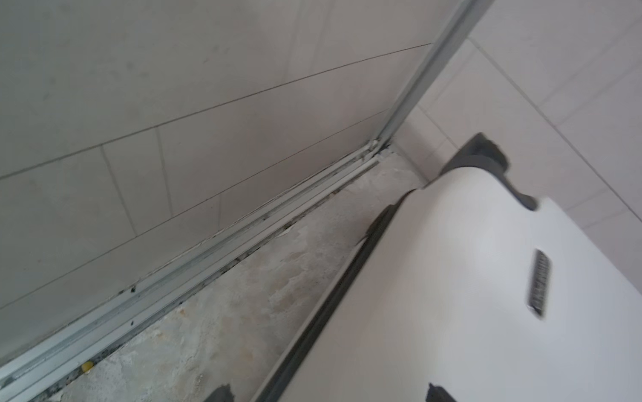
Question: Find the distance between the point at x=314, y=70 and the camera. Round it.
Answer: 29 centimeters

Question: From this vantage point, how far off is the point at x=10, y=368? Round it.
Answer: 25 centimeters

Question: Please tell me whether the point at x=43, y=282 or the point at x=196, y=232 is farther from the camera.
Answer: the point at x=196, y=232

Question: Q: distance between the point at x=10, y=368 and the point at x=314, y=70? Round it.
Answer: 37 centimeters

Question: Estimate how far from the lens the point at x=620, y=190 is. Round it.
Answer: 43 centimeters

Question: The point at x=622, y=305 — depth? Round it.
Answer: 20 centimeters

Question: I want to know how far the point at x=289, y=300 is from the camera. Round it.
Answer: 36 centimeters

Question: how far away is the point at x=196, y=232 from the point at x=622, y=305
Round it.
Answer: 41 centimeters

